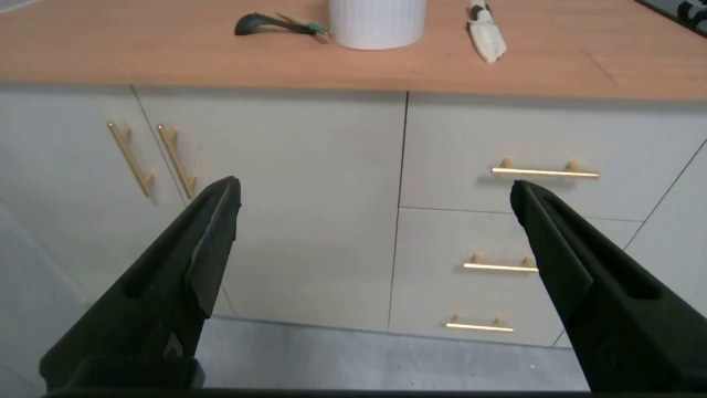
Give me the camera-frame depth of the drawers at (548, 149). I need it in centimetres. 53
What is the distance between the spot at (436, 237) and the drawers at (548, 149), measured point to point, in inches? 10
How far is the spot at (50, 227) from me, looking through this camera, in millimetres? 790
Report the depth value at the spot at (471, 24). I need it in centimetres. 60
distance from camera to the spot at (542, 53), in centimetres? 54
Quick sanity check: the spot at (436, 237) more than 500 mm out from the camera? Yes
